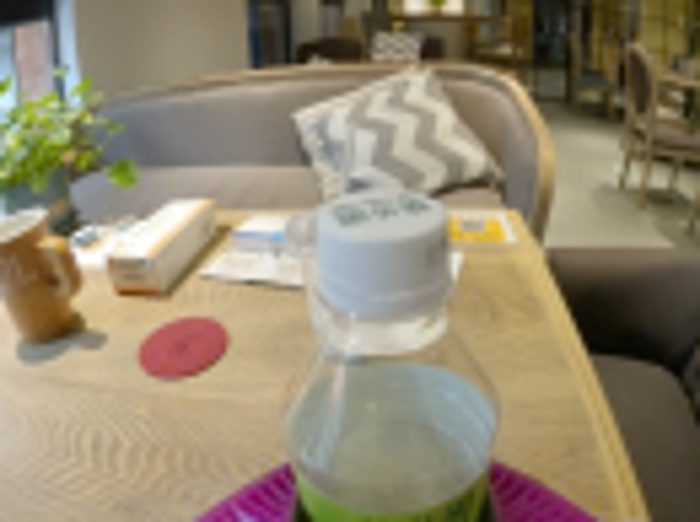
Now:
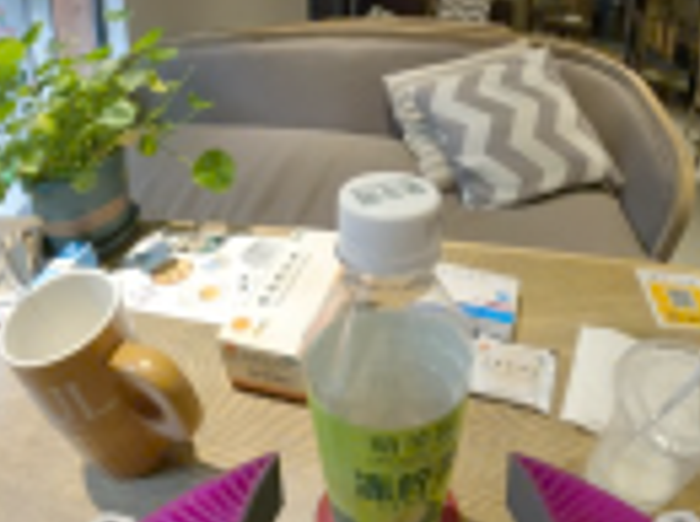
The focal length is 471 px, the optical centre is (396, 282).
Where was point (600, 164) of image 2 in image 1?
[478, 162]
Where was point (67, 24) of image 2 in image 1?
[30, 83]
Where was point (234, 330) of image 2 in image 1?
[114, 249]
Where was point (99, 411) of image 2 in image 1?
[28, 278]
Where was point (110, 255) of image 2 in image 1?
hidden
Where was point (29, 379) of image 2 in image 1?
out of view
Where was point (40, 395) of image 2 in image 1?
out of view
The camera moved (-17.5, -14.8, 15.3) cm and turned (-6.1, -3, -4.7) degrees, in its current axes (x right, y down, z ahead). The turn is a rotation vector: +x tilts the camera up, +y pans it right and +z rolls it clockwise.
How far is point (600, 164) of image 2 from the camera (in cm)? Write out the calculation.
In image 1: (478, 162)
Lens distortion: too large to triangulate
Depth ≈ 105.2 cm
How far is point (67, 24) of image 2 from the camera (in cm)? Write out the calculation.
In image 1: (30, 83)
Lens distortion: too large to triangulate
Depth ≈ 122.3 cm
